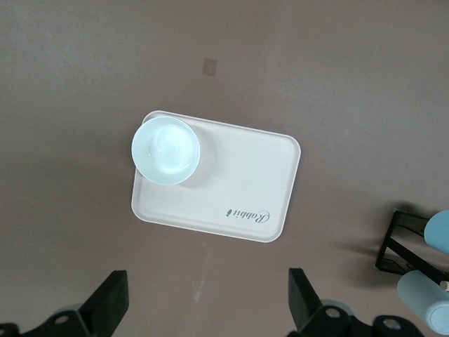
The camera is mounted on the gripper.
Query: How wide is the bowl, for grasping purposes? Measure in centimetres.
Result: 11.7 centimetres.
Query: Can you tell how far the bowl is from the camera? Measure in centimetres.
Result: 51.1 centimetres.
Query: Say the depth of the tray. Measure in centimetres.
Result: 53.6 centimetres.
